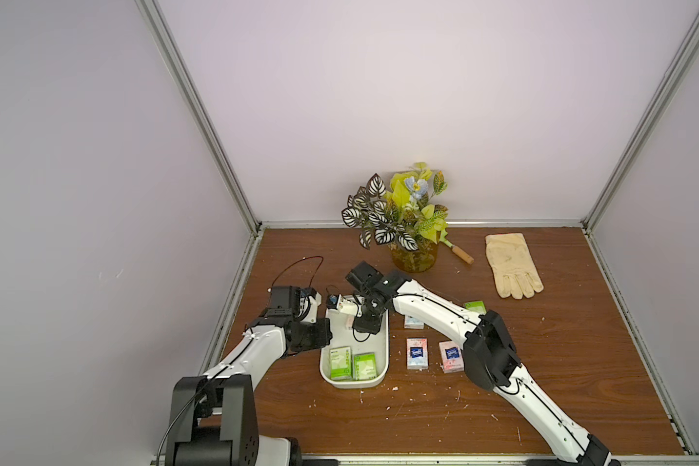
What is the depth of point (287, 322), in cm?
66.9
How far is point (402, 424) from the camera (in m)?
0.824
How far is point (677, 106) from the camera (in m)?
0.888
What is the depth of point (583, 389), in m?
0.873
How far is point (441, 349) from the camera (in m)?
0.917
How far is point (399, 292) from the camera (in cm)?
72.5
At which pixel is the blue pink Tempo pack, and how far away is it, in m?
(417, 347), 0.913 m
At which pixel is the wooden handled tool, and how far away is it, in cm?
(463, 256), 112.8 cm
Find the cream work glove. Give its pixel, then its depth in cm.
(517, 276), 108.1 cm
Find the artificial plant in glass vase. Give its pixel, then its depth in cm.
(403, 214), 94.5 cm
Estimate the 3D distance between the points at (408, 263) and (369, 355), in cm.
31.9
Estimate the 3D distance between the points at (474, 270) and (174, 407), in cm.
85.9
